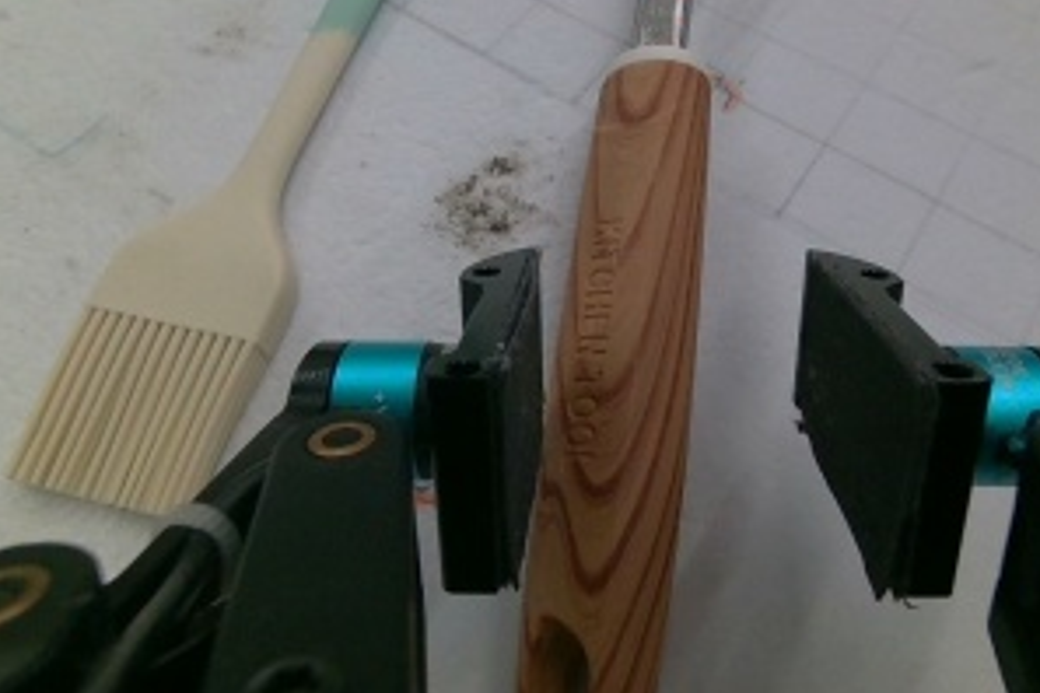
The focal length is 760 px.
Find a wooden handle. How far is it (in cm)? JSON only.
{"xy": [600, 558], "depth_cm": 10.0}
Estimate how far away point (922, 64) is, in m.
0.163
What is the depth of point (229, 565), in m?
0.062
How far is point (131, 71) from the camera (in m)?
0.160
